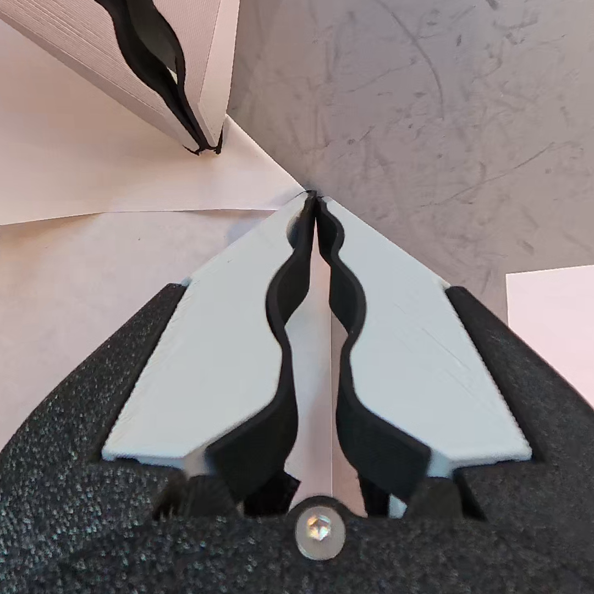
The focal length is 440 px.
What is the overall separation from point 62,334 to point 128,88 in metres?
0.092

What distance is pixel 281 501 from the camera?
177mm

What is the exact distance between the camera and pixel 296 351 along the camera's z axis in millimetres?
165

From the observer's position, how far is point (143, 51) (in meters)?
0.116

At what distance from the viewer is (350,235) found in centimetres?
11.3

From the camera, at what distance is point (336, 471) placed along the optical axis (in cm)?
17.5

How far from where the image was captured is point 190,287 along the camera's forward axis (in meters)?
0.097

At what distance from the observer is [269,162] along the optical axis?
149 millimetres

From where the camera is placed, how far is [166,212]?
0.154 meters

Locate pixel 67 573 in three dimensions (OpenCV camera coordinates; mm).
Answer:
(-25, 29, 53)

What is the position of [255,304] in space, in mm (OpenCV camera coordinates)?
(-8, 1, 92)

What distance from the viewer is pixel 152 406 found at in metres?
0.075

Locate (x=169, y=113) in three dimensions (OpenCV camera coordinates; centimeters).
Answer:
(-3.7, -5.4, 12.5)
